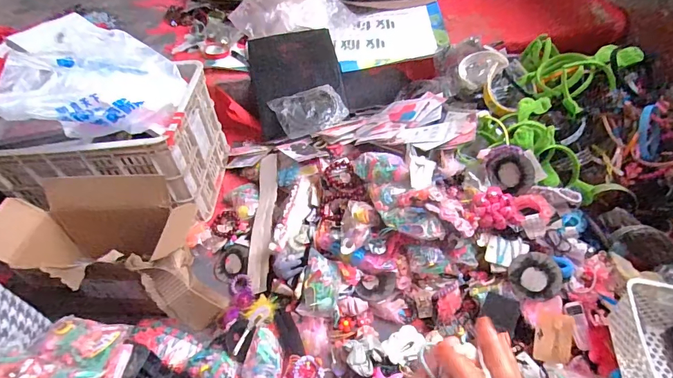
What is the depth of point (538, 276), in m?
0.791
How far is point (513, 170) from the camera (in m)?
0.842
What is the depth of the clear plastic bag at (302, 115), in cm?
120.3
